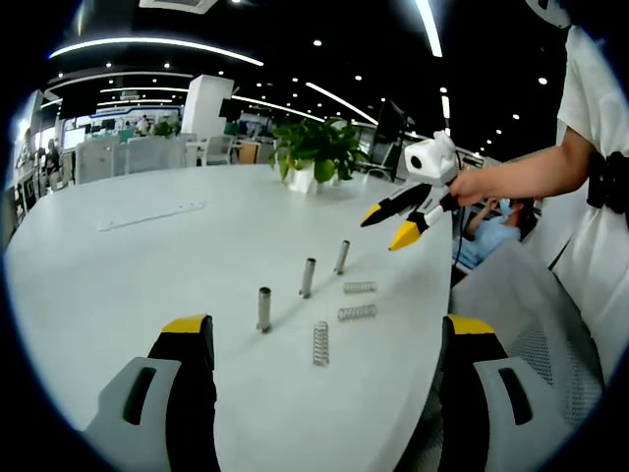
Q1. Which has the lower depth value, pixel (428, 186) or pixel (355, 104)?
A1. It's pixel (428, 186).

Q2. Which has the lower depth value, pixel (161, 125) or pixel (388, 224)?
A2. It's pixel (388, 224).

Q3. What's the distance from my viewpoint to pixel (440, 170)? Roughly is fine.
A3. It's roughly 0.27 metres from the lens.

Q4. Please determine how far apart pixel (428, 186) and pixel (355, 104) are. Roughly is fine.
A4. 5.88 metres or so.

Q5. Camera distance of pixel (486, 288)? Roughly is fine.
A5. About 0.26 metres.

